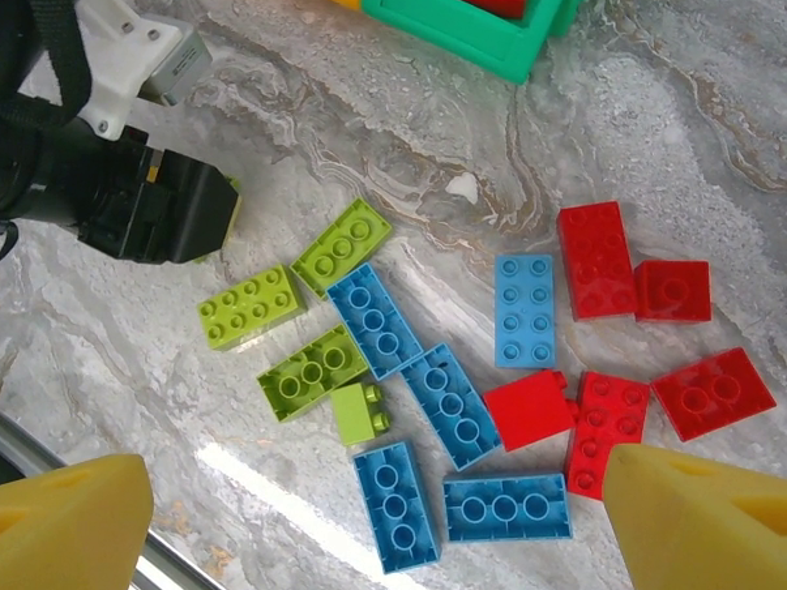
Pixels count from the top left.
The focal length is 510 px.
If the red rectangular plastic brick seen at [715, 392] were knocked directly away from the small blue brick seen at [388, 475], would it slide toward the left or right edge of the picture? right
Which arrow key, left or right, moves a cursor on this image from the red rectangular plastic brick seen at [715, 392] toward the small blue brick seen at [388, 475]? left
